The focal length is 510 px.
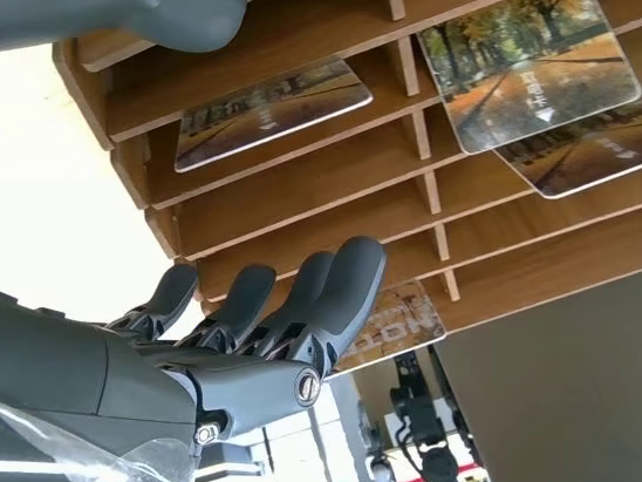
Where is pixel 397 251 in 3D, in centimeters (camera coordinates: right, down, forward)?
(3.3, 0.5, 23.0)

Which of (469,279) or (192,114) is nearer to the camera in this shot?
(192,114)

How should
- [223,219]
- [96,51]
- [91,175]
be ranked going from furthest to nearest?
[91,175] → [223,219] → [96,51]

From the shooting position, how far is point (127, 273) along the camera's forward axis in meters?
0.392

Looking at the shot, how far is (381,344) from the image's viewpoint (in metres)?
0.204

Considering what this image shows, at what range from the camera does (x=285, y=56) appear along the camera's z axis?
165 mm

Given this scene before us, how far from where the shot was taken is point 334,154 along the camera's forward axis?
0.661 ft

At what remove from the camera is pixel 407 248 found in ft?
0.754

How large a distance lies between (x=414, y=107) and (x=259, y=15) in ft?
0.208

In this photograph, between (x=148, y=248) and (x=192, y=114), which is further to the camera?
(x=148, y=248)

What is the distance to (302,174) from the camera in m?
0.200

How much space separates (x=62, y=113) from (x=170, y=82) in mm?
113

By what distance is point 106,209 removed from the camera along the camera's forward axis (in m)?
0.319

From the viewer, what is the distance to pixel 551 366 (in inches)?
13.11

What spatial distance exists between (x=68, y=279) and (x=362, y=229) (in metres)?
0.272

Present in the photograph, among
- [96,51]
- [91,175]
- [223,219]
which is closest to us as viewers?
[96,51]

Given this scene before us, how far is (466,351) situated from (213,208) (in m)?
0.231

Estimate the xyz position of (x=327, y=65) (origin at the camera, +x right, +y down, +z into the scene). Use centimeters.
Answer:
(0.2, -5.4, 15.6)

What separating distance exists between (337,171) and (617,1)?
10.7 cm

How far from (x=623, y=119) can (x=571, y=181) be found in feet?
0.119

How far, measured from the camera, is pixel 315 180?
0.198 meters

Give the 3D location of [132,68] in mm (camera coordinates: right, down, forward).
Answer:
(-68, -62, 175)

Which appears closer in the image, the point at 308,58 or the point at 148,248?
the point at 308,58
